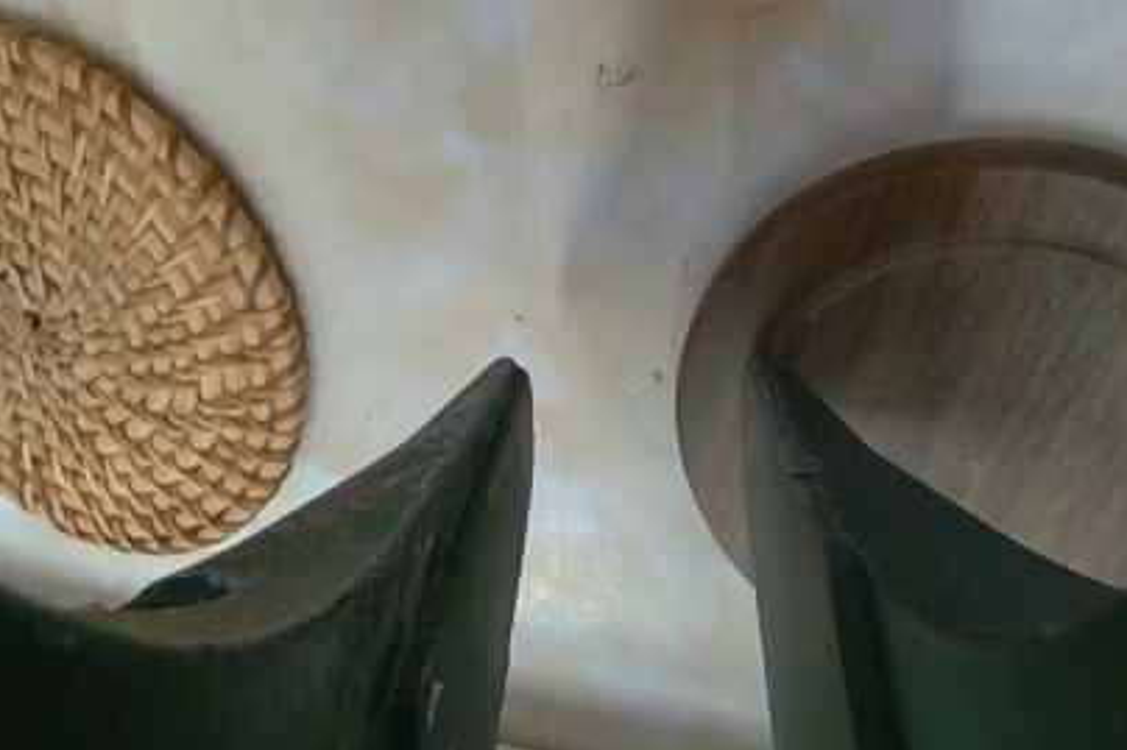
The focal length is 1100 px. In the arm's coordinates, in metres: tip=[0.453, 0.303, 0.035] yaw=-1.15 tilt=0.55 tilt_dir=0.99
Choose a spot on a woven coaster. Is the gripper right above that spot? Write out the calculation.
Woven coaster: at (37, 263)
Going straight down, the gripper lands at: (668, 333)
Offset right in the picture ≈ -0.112 m
Offset up in the picture ≈ -0.003 m
Picture right, in the arm's axes = (cos(yaw), sin(yaw)) = (cos(-1.15), sin(-1.15)) = (0.408, -0.913)
Picture up, in the arm's axes = (-sin(yaw), cos(yaw)) = (0.913, 0.408)
Move = offset right · picture right + offset up · picture up = -0.112 · (0.408, -0.913) + (-0.003) · (0.913, 0.408) = (-0.048, 0.101) m
Target = tip + move = (0.453, 0.303) + (-0.048, 0.101) = (0.405, 0.404) m
Length of the move = √((-0.048)² + 0.101²) = 0.112 m
Lined up (within 0.02 m)? 0.112 ≥ 0.02, so no
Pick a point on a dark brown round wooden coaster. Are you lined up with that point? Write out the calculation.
Dark brown round wooden coaster: at (1047, 324)
Going straight down, the gripper lands at: (668, 333)
Offset right in the picture ≈ 0.051 m
Offset up in the picture ≈ 0.012 m
Picture right, in the arm's axes = (cos(yaw), sin(yaw)) = (cos(-1.15), sin(-1.15)) = (0.408, -0.913)
Picture up, in the arm's axes = (-sin(yaw), cos(yaw)) = (0.913, 0.408)
Move = offset right · picture right + offset up · picture up = 0.051 · (0.408, -0.913) + 0.012 · (0.913, 0.408) = (0.032, -0.042) m
Target = tip + move = (0.453, 0.303) + (0.032, -0.042) = (0.485, 0.261) m
Length of the move = √(0.032² + (-0.042)²) = 0.053 m
Lined up (within 0.02 m)? 0.053 ≥ 0.02, so no
